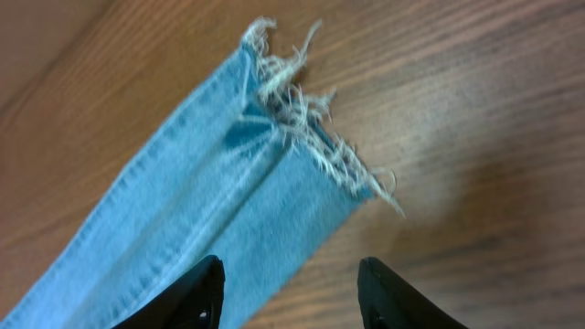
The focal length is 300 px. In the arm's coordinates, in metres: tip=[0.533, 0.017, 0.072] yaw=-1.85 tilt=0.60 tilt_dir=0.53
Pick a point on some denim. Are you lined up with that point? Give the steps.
Denim: at (224, 192)
Going straight down, the gripper lands at: (352, 224)
Error right in the picture ≈ -0.083 m
Error up in the picture ≈ 0.014 m
Picture right, in the arm's axes = (cos(yaw), sin(yaw)) = (cos(-1.85), sin(-1.85)) = (-0.276, -0.961)
Picture up, in the arm's axes = (-sin(yaw), cos(yaw)) = (0.961, -0.276)
Move = error right × picture right + error up × picture up = -0.083 × (-0.276, -0.961) + 0.014 × (0.961, -0.276) = (0.036, 0.076) m
Goal = tip + move = (0.533, 0.017) + (0.036, 0.076) = (0.569, 0.093) m
Length of the move = √(0.036² + 0.076²) = 0.084 m
Lined up (within 0.02 m)? 0.084 ≥ 0.02, so no
